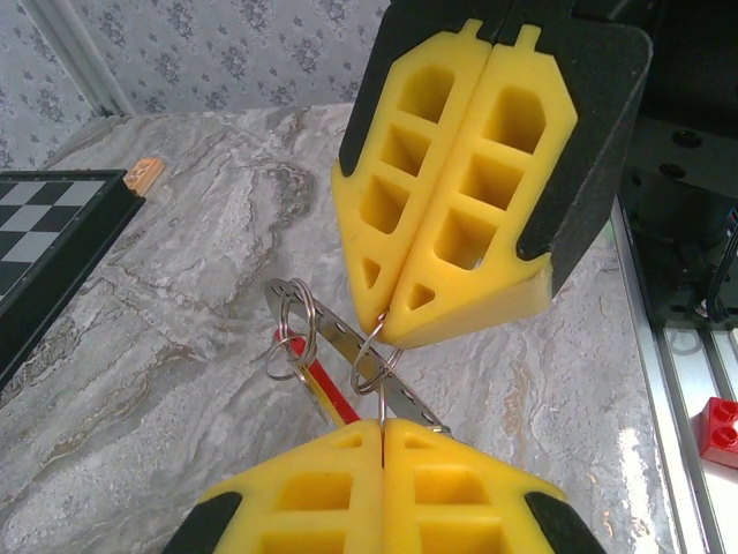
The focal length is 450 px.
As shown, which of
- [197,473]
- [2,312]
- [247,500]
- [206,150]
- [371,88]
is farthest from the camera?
[206,150]

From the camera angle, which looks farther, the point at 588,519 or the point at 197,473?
the point at 197,473

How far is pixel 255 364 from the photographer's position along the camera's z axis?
35.5 centimetres

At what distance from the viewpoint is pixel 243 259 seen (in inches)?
17.13

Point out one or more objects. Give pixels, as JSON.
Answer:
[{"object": "keyring", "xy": [311, 313]}]

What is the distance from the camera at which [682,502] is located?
0.251 meters

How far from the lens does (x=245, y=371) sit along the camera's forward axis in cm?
35.2

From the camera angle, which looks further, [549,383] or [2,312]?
[2,312]

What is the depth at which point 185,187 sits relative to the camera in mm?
531

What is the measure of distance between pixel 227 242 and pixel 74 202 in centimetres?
17.6

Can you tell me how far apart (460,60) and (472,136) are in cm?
1.5

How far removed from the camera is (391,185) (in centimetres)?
9.5

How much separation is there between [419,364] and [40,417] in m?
0.300

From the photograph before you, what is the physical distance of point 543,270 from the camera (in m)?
0.080

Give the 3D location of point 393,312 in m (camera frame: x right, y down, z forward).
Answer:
(0.004, 0.007, 0.095)

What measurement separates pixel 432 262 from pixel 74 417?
1.222 feet

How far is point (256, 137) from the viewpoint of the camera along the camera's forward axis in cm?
58.1

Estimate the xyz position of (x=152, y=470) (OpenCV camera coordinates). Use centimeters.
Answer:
(-15.4, 13.3, 31.0)
